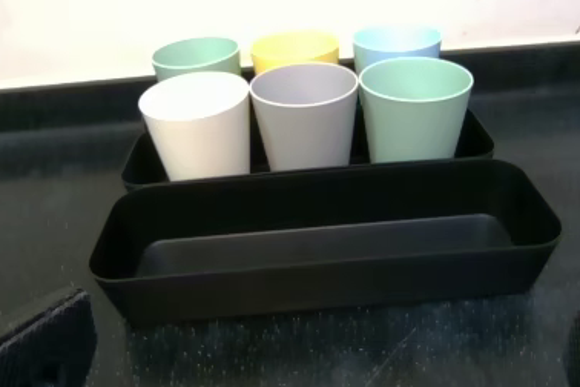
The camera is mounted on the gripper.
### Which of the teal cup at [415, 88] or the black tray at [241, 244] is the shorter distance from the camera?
The black tray

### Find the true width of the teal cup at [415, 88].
74 mm

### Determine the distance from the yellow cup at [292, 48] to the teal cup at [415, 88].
120 mm

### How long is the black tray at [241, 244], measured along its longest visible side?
285 mm

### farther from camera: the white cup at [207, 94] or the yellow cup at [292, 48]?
The yellow cup

